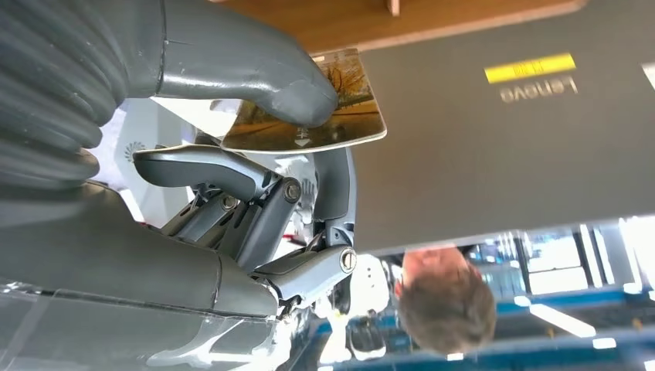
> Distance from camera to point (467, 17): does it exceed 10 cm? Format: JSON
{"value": true}
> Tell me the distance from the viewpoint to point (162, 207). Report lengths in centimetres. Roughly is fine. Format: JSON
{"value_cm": 131}
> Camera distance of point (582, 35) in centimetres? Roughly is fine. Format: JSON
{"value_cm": 30}
